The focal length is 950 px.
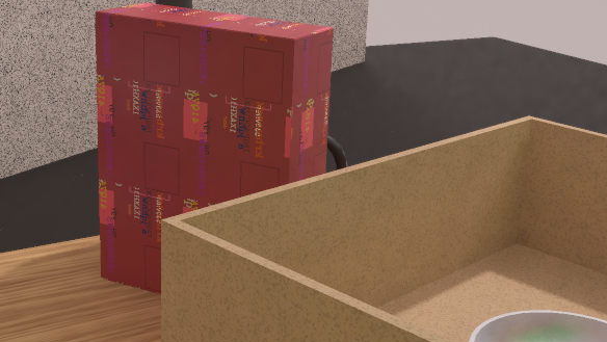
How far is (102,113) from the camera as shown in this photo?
0.71 meters

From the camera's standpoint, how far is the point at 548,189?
0.82m

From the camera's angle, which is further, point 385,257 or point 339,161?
point 339,161

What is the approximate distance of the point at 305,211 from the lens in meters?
0.63

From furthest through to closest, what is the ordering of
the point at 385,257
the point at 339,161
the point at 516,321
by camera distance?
the point at 339,161 > the point at 385,257 > the point at 516,321

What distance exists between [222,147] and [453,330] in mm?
213

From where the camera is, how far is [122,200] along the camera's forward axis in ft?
2.37

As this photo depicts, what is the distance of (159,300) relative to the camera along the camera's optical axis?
0.72m

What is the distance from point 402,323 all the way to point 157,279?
1.080 ft

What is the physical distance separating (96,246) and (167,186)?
147 millimetres

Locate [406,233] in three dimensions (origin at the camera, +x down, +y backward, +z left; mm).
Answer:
(48, -720, -79)

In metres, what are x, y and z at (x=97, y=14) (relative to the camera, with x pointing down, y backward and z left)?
(-0.113, -0.686, 0.148)

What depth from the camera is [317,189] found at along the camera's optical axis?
631mm

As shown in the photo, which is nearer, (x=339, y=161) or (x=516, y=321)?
(x=516, y=321)

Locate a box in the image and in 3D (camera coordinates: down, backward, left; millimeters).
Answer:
(199,120), at (-36, -671, 73)

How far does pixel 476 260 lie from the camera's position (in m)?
0.81

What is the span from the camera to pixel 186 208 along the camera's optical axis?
69.6 centimetres

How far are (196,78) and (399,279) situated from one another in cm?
22.0
